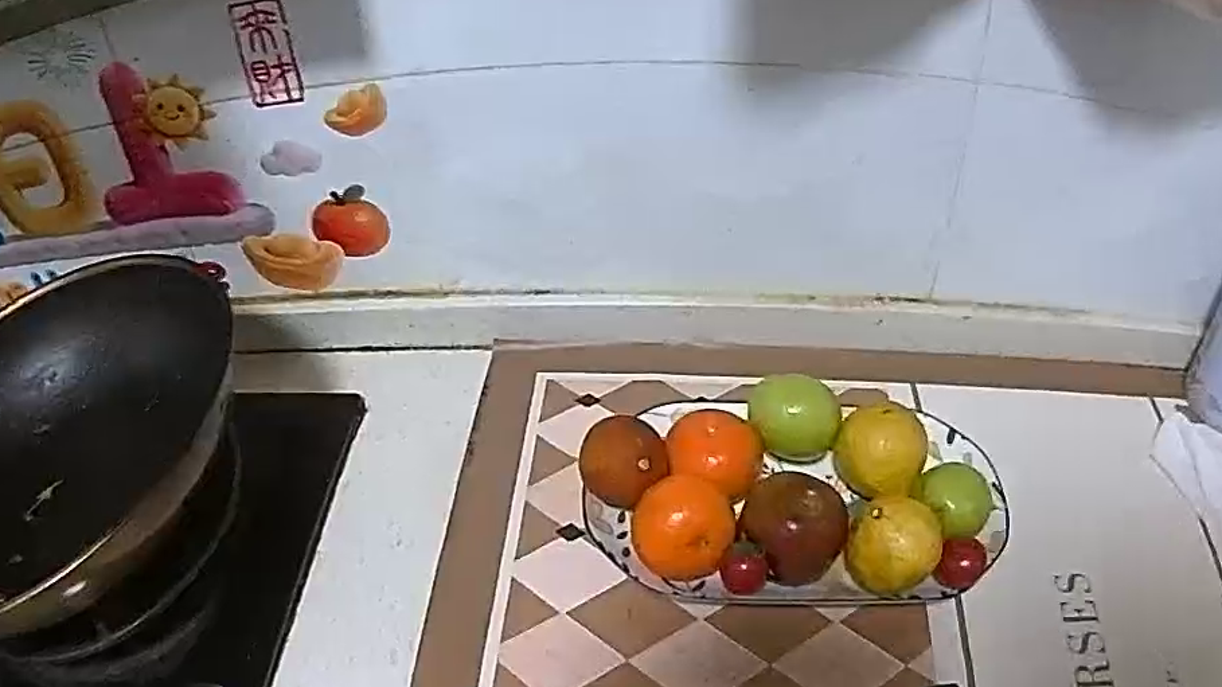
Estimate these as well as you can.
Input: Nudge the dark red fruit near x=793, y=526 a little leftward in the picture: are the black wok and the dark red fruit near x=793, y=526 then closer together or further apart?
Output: closer together
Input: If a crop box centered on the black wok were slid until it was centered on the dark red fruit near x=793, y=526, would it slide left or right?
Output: right
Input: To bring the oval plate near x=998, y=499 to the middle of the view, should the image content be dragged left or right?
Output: left
